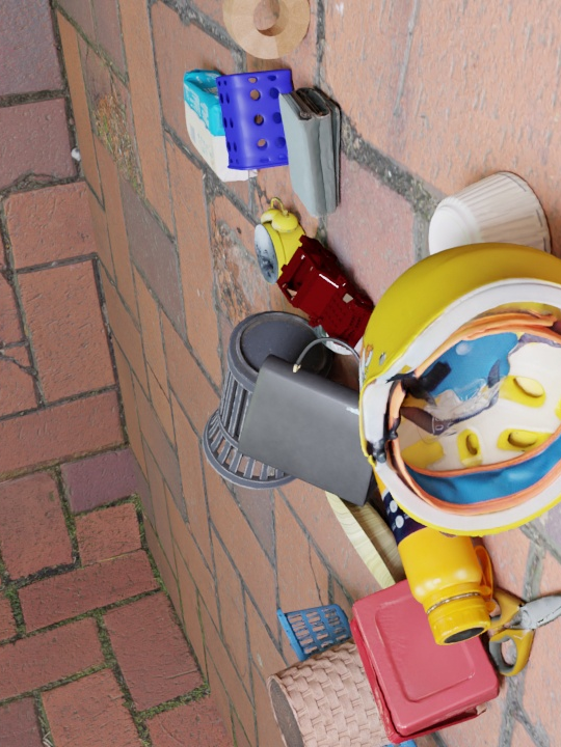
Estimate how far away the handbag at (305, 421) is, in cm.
115.2
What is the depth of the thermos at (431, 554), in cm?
100.6
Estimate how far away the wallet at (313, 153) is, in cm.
111.3
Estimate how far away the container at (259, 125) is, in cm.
119.5
